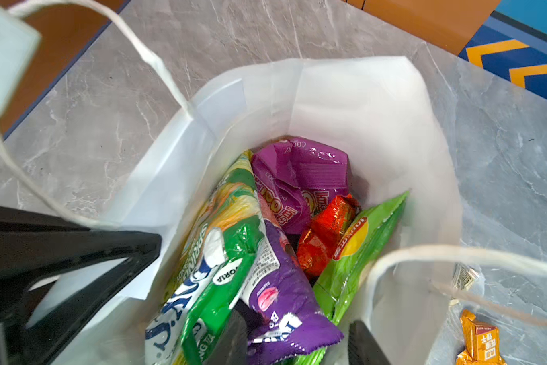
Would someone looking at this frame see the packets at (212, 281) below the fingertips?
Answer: no
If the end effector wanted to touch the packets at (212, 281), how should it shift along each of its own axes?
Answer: left: 4.5 centimeters, down: 2.6 centimeters, forward: 4.9 centimeters
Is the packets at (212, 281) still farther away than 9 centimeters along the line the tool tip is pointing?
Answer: no
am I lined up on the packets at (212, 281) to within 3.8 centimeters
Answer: no
